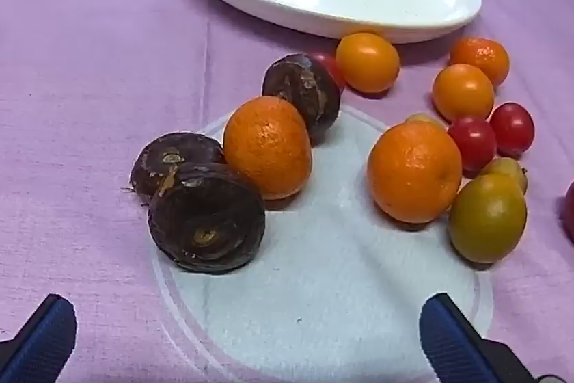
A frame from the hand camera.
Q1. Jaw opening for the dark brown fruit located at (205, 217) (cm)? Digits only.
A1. 4.3

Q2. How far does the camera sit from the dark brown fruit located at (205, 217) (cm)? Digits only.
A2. 15.0

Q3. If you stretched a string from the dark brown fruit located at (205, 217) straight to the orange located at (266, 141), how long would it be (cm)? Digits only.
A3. 4.1

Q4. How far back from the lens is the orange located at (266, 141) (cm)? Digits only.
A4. 16.7

